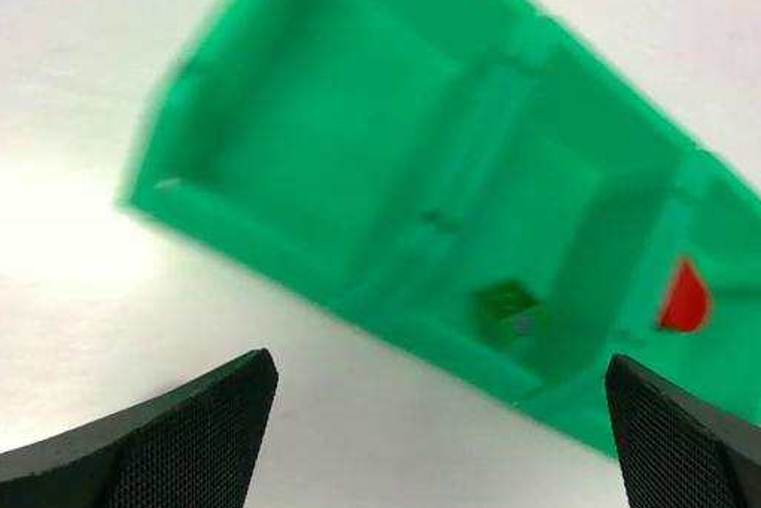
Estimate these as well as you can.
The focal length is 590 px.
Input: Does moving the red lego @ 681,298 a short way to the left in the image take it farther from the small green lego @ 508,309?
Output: no
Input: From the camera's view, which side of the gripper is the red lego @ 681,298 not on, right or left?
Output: left
